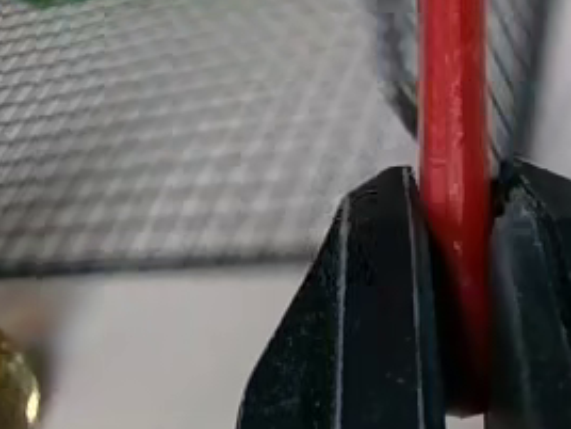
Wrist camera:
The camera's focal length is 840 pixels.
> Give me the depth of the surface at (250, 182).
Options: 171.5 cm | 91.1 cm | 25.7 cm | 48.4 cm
25.7 cm
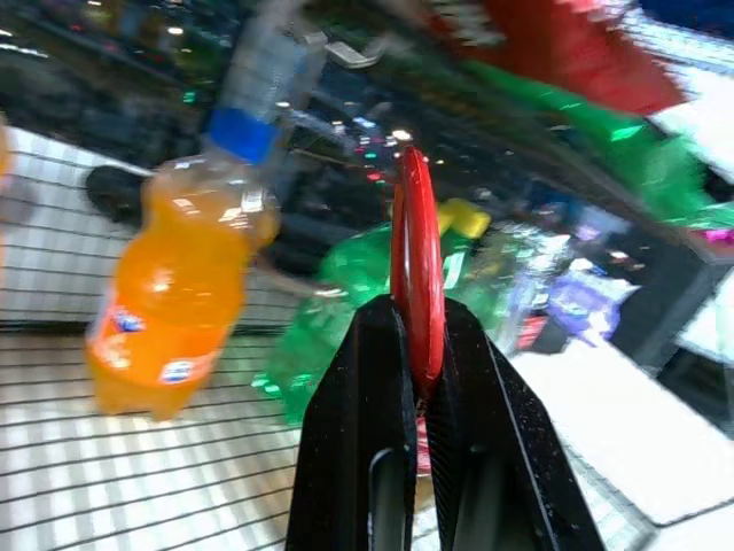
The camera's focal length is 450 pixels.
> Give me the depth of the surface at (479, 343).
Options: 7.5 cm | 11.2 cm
7.5 cm
